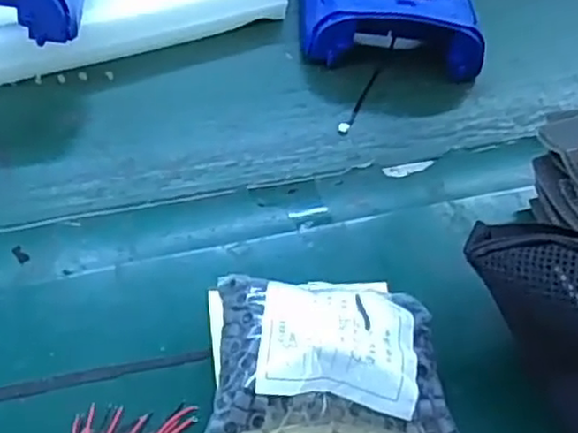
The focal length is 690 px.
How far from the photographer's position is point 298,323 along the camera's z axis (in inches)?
14.53

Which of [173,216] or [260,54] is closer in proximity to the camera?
[173,216]

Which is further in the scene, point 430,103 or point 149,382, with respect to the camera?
point 430,103

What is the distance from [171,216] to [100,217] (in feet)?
0.161

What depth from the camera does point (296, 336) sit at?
36.5 cm

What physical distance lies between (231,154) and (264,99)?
0.077 metres

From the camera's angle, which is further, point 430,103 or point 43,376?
point 430,103

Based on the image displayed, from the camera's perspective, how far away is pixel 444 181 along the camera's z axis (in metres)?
0.550

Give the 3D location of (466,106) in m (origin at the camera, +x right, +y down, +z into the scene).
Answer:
(0.162, -0.101, 0.635)

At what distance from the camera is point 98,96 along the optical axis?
0.578 metres

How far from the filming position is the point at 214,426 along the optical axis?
0.353m

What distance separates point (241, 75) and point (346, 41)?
3.87 inches

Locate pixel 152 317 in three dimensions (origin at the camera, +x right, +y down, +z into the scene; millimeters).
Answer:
(-85, 63, 426)

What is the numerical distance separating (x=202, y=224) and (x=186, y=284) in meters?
0.055

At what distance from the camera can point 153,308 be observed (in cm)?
43.0

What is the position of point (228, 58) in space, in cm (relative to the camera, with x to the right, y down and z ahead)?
(-5.6, -14.6, 63.8)

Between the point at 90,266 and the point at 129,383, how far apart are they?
9.1 cm

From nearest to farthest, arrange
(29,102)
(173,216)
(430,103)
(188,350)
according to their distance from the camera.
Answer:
(188,350) < (173,216) < (29,102) < (430,103)

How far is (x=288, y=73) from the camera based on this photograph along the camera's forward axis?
62.8 cm

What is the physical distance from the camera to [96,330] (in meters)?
0.415

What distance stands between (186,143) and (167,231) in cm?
10.4

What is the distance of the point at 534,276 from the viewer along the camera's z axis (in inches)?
15.01

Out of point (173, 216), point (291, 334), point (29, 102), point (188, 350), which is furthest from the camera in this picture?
point (29, 102)
